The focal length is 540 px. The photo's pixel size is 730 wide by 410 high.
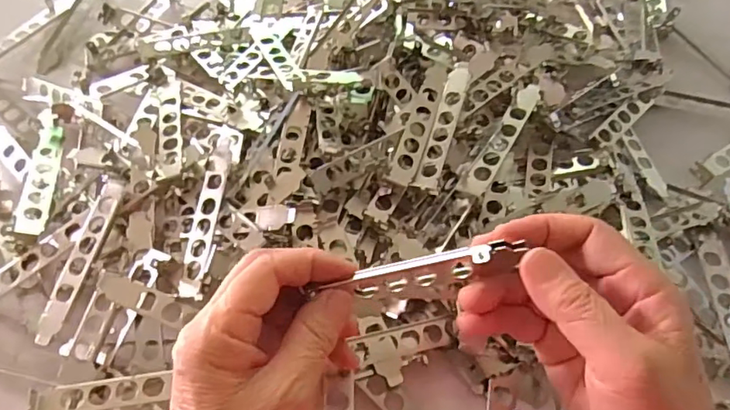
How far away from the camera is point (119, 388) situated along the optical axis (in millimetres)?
337

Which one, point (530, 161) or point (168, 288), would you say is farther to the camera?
point (530, 161)

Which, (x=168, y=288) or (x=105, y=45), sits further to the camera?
(x=105, y=45)

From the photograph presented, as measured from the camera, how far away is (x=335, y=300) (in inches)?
10.99

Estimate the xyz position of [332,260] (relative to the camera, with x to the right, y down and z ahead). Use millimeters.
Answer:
(-17, 29, 279)

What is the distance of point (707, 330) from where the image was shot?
0.369m

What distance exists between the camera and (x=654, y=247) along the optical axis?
39.3 cm

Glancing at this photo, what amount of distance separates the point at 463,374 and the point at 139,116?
321mm

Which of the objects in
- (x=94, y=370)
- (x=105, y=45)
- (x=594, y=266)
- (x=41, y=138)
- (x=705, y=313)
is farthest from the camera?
(x=105, y=45)

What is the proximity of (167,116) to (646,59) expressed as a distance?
42.7cm

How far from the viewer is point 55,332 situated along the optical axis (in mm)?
353

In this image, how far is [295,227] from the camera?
1.273 ft

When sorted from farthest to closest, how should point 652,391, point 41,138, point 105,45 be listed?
point 105,45 > point 41,138 > point 652,391

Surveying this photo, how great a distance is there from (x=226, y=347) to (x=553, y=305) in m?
0.150

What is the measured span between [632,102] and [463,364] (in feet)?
0.909

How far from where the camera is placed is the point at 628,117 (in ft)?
1.478

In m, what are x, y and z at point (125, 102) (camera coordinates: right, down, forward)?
(-0.209, -0.090, 0.471)

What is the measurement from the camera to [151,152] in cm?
40.2

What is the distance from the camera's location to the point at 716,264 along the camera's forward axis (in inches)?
15.59

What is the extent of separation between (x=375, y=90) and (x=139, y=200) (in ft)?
0.644

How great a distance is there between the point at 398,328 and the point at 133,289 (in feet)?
0.580

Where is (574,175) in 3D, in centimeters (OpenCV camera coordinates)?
(16.3, -2.3, 41.9)

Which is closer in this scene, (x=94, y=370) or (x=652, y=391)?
(x=652, y=391)
